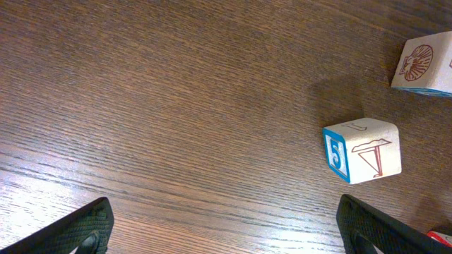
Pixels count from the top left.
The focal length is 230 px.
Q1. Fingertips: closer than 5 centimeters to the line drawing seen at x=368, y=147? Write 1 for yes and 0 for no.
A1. 0

